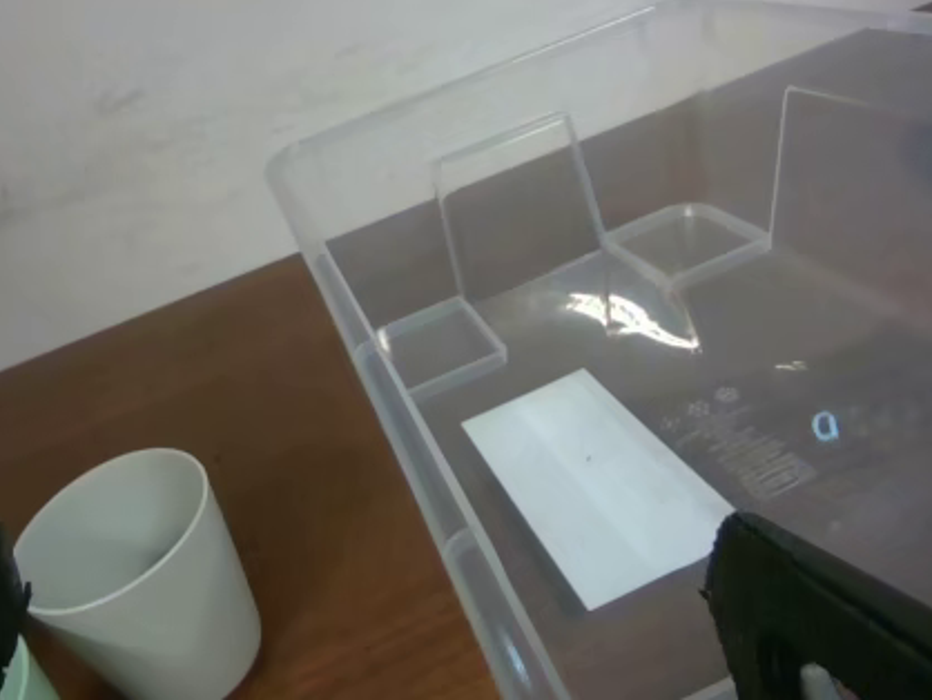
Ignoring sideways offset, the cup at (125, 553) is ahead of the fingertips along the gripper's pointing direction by 15.9 centimetres.
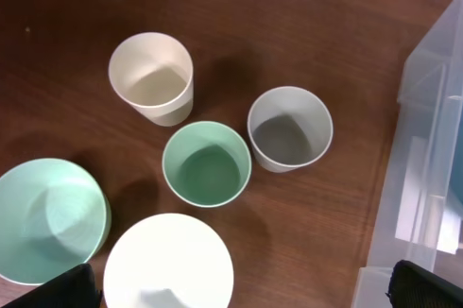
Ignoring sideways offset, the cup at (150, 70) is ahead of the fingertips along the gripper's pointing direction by 27.7 centimetres.
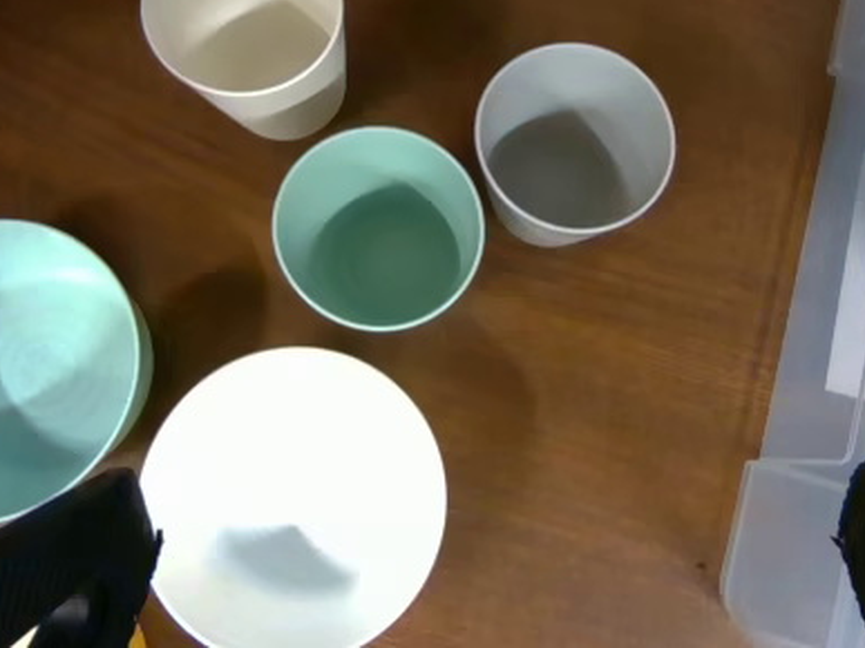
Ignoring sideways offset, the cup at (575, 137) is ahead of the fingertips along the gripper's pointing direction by 27.1 centimetres.
